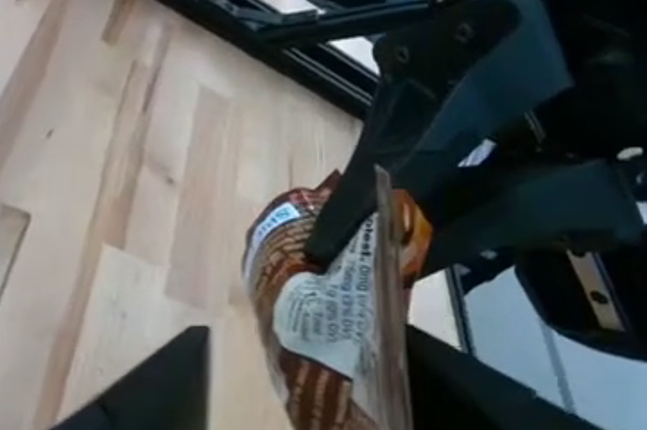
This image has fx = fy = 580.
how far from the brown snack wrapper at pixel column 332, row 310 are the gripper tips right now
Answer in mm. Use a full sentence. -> Right now, the brown snack wrapper at pixel column 332, row 310 is 11 mm from the gripper tips.
